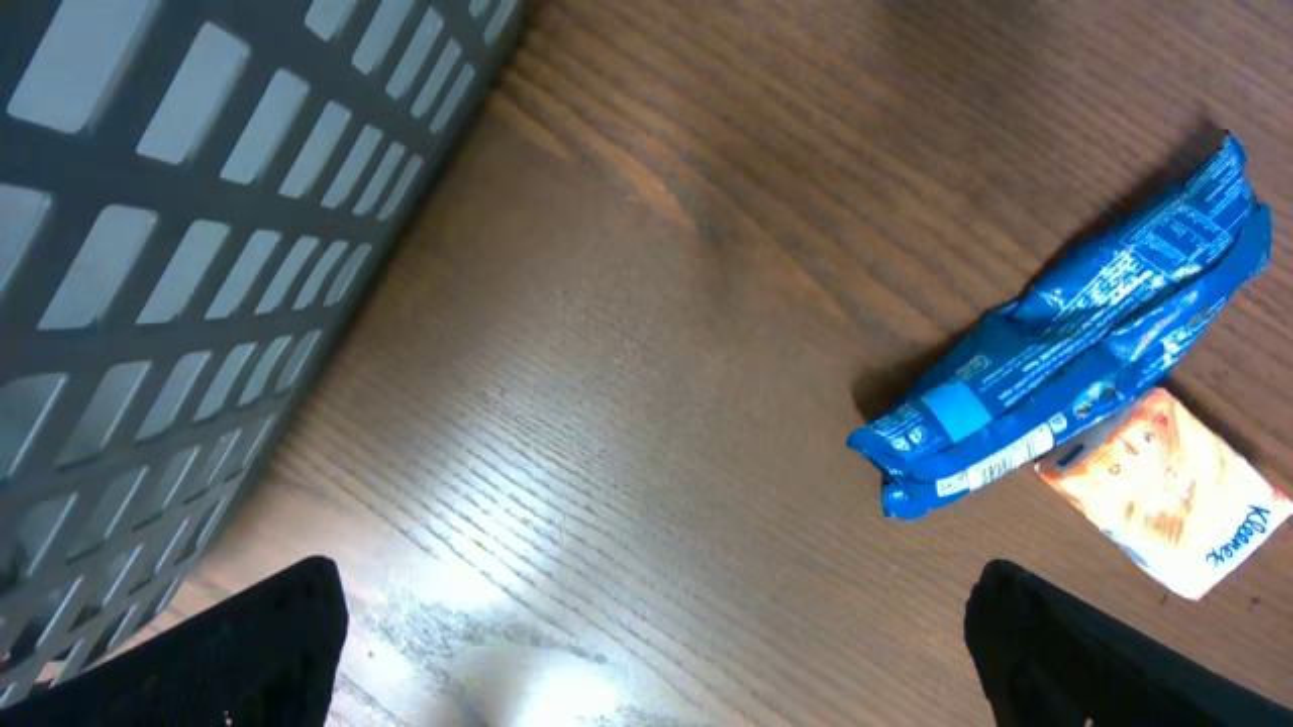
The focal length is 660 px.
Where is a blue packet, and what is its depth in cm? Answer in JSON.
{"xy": [1061, 356], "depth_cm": 25.4}
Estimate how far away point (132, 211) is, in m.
0.120
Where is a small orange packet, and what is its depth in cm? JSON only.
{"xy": [1152, 475], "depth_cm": 25.1}
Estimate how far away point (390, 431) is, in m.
0.291
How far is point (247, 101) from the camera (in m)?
0.132
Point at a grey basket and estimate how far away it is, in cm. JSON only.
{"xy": [231, 130], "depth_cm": 13.2}
